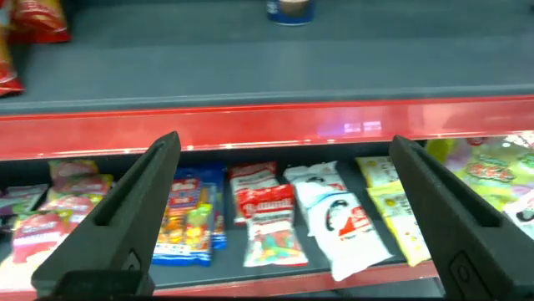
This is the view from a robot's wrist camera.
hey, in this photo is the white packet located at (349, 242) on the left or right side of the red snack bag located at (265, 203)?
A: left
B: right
B
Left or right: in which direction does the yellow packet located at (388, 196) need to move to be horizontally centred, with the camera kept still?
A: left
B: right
A
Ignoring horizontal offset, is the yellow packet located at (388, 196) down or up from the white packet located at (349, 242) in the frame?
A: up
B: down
A
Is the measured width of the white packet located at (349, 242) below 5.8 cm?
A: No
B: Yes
A
